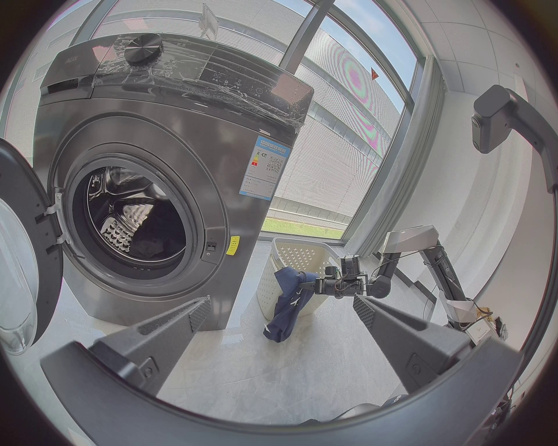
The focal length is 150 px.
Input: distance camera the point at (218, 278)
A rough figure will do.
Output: That's 36 cm.
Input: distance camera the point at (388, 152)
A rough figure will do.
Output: That's 140 cm.
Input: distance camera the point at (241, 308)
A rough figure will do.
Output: That's 67 cm.
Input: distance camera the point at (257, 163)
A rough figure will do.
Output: That's 25 cm.
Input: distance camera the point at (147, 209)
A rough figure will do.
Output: That's 46 cm.
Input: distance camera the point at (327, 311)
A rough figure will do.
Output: That's 83 cm.
